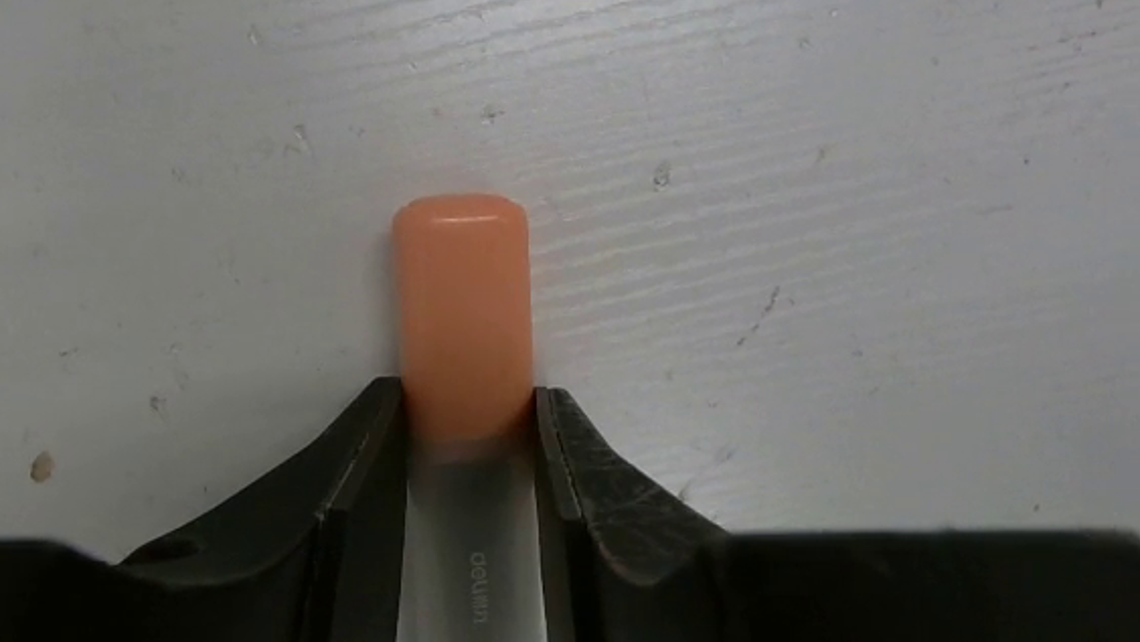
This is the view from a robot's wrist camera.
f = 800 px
Looking at the picture, what's the actual width of the orange cap? (Unit: cm) 2.3 centimeters
Please tell me how long the orange cap is. (Unit: cm) 4.4 centimeters
